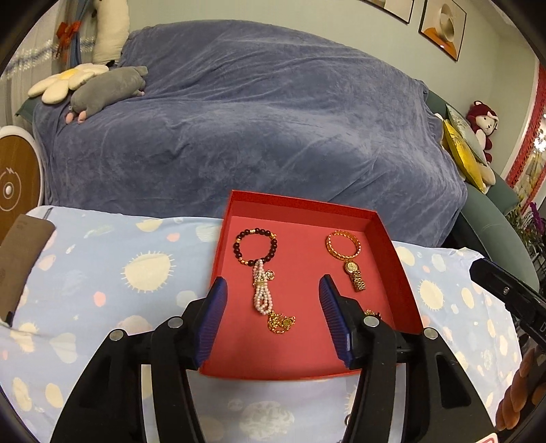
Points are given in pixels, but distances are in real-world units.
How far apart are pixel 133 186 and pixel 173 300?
649mm

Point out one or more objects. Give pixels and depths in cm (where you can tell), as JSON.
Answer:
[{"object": "dark bead bracelet", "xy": [255, 246]}, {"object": "gold watch", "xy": [354, 275], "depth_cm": 27.4}, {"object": "red box", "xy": [389, 261], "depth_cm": 27.5}, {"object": "gold bangle", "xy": [343, 245]}]

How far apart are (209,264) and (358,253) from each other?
22.3 cm

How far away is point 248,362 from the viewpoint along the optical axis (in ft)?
0.604

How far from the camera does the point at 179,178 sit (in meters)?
0.660

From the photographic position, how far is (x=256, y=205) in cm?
31.2

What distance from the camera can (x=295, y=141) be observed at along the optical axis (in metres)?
0.648

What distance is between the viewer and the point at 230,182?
0.680 m

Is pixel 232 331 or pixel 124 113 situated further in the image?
pixel 124 113

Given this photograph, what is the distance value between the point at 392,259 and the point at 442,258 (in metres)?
0.223

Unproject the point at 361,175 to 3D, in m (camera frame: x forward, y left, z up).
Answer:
(0.710, -0.318, 0.196)

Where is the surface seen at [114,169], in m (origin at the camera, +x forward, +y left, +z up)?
(0.597, 0.595, 0.221)

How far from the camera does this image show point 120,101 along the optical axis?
0.649 metres

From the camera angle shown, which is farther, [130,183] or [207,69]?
[207,69]

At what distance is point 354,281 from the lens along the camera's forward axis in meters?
0.273

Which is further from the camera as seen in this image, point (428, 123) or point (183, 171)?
point (428, 123)

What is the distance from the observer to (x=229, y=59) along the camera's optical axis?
2.489 feet

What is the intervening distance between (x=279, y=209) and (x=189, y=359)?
271 mm
